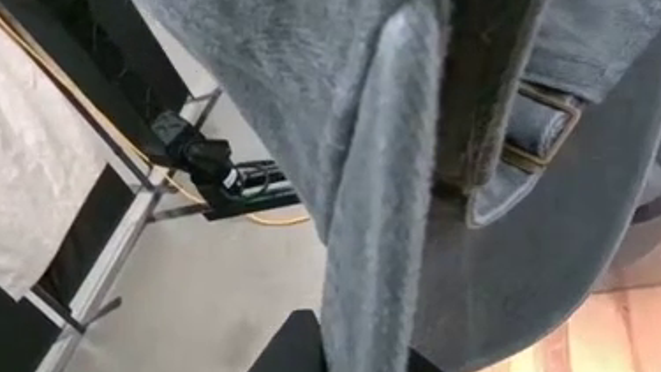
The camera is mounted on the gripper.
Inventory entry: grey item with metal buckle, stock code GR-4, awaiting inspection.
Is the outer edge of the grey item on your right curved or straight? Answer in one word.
Curved
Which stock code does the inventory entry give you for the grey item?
Stock code GR-4
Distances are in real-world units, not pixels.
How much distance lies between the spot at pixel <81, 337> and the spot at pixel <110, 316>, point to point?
Approximately 0.14 m.
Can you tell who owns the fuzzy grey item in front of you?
No, I can't tell from the photo who owns it.
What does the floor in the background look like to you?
It is a plain, pale grey floor.
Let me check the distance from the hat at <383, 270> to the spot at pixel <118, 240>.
Approximately 2.62 m.
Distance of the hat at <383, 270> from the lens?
Approximately 0.07 m.
